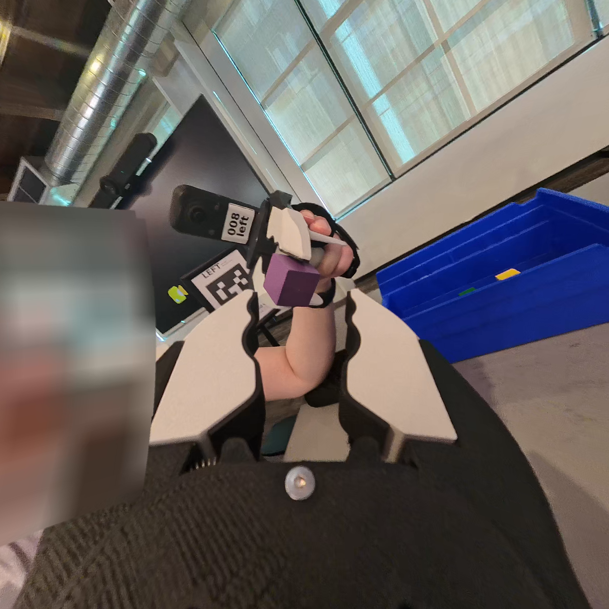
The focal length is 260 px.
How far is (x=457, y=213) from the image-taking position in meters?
2.491

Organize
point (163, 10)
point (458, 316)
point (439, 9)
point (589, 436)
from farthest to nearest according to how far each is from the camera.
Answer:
1. point (439, 9)
2. point (163, 10)
3. point (458, 316)
4. point (589, 436)

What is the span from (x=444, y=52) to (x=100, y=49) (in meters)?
2.653

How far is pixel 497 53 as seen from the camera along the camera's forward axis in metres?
1.979

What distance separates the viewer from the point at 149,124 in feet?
9.021

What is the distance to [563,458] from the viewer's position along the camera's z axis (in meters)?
0.212

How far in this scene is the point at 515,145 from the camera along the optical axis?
7.043 ft

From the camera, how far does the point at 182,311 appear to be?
2.046m

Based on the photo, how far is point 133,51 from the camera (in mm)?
1933

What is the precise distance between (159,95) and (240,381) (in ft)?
11.774

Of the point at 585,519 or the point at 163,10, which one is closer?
the point at 585,519

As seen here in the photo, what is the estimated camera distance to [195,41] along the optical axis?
7.745ft

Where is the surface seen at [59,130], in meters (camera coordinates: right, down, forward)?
(-2.208, -1.565, 2.302)

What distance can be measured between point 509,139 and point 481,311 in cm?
275.8

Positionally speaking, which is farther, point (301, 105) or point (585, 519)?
point (301, 105)

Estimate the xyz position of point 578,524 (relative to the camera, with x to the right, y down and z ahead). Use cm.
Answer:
(19.4, 15.6, 18.1)

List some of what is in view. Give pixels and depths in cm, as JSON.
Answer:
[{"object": "black-and-white square marker", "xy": [224, 283], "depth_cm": 93.5}, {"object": "blue bin", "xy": [514, 296], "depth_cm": 28.2}]

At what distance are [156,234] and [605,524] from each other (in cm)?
213.4
